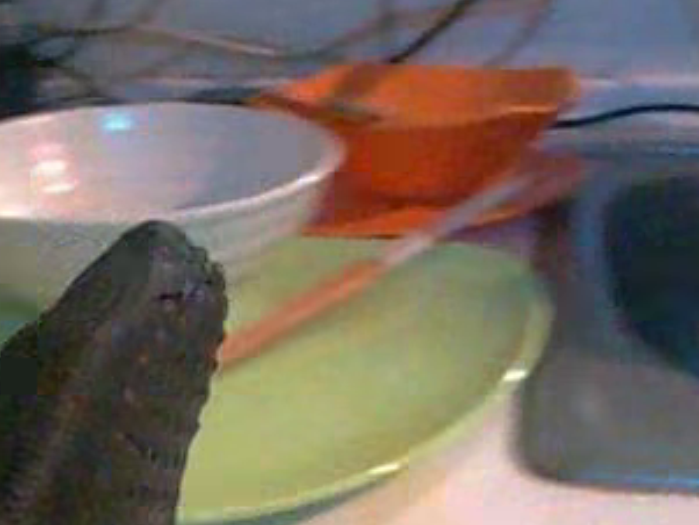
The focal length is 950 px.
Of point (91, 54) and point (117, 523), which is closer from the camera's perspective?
point (117, 523)

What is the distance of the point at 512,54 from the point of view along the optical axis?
67.8cm

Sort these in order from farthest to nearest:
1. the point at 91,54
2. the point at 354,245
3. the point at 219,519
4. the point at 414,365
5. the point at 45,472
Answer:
the point at 91,54
the point at 354,245
the point at 414,365
the point at 219,519
the point at 45,472

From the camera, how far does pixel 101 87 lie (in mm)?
755

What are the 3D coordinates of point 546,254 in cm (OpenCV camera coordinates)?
(9.7, -0.4, 45.4)

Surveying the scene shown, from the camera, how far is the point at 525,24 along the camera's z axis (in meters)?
0.67

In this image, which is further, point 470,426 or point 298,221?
point 298,221

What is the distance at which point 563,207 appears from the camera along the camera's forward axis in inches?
20.52

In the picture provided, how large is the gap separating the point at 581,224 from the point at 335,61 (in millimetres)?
277

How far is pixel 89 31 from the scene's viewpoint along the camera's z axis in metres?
0.75

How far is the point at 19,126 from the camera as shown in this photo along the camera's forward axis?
1.339 ft

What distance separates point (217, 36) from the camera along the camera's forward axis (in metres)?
0.72

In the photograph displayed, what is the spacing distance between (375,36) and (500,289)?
35.4 centimetres

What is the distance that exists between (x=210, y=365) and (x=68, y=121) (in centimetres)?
34.6

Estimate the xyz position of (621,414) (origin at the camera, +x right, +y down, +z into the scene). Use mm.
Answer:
(90, 50, 307)

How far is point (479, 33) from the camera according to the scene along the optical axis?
26.61 inches

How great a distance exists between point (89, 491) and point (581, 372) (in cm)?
28.1

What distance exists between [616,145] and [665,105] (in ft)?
0.21

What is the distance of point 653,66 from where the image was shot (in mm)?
659

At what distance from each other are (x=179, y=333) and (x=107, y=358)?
0.01 meters

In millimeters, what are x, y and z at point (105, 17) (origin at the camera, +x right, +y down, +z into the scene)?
(-192, -194, 744)

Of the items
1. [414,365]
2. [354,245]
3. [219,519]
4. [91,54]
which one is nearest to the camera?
[219,519]
